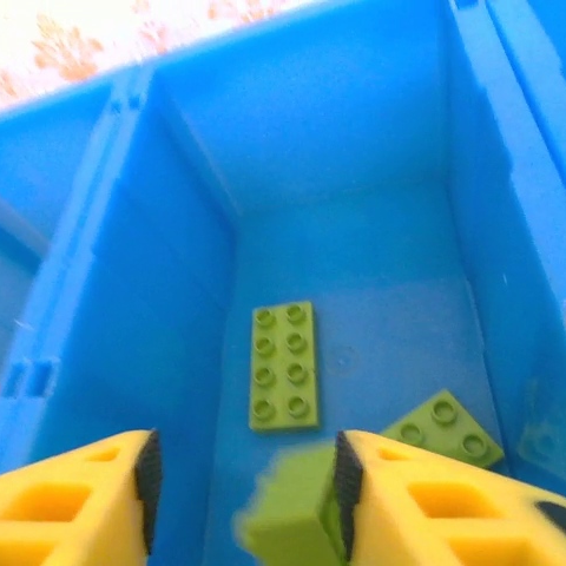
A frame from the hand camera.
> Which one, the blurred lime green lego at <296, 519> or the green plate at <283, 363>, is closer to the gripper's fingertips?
The blurred lime green lego
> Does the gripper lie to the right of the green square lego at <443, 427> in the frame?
Nope
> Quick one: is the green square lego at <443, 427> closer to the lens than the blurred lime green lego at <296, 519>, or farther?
Farther
